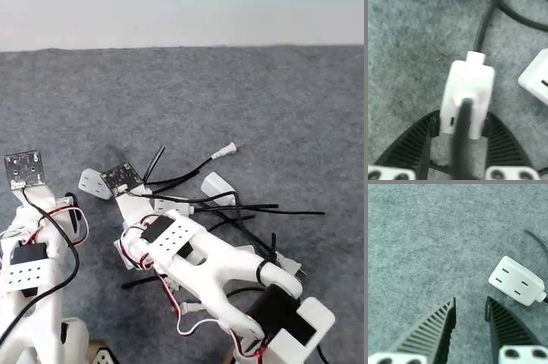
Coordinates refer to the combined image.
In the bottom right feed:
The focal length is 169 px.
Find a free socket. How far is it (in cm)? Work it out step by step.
Pixel: (516, 281)
Edge pixels: (495, 267), (543, 299)
Apparent size = √((543 - 495)² + (299 - 267)²) = 58 px
True size ≈ 5.6 cm
Distance from the camera = focal length · true size / apparent size = 169 · 5.6 / 58 = 16.3 cm
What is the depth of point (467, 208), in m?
0.226
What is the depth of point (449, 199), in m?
0.229
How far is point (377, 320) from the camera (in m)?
0.166
